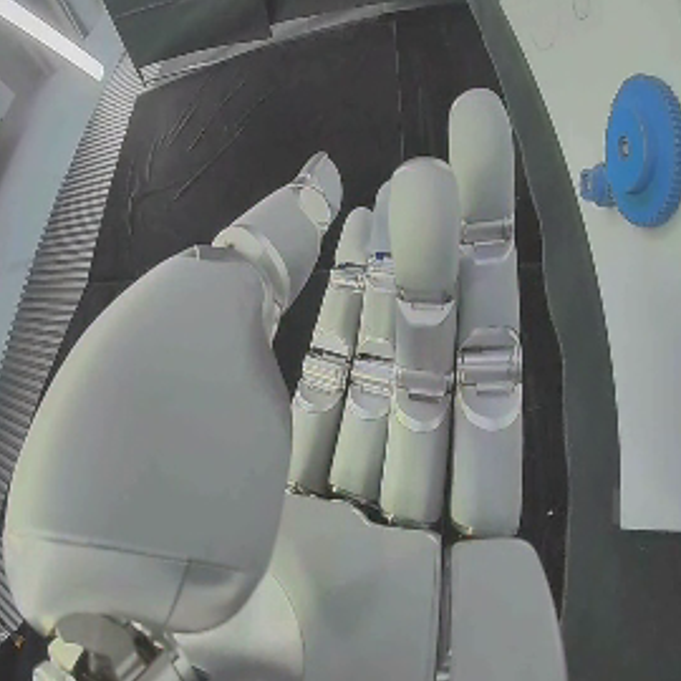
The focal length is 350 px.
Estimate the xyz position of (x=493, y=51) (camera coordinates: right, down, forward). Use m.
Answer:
(0.189, -0.252, 0.323)

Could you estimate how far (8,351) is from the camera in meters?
0.914

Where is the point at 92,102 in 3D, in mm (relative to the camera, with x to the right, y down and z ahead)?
(-1415, -1120, 1428)

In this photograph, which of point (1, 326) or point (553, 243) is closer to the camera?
point (553, 243)

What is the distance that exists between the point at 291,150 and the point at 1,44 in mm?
2375

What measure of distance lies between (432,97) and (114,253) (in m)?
1.059

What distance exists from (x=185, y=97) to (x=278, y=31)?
43.9cm

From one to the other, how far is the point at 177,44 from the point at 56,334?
3.496 feet

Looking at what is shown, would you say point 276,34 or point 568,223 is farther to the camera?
point 276,34

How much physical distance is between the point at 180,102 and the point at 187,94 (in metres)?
0.041

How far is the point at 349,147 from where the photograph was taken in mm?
847

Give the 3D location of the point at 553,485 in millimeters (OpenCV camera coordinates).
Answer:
(400, 217, 572)

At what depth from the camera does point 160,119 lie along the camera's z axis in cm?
112.9

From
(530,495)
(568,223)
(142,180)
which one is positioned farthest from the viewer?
(142,180)

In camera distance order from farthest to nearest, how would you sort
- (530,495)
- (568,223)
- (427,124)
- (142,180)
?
1. (142,180)
2. (427,124)
3. (530,495)
4. (568,223)

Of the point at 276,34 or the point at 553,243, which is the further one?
the point at 276,34

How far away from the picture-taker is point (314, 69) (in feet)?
3.199

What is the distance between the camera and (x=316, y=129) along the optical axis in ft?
2.932

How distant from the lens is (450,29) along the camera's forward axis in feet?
2.914

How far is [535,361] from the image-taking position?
25.10 inches

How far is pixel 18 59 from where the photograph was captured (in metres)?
1.331

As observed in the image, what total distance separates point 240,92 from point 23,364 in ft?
3.769

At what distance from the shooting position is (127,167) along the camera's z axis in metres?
1.082
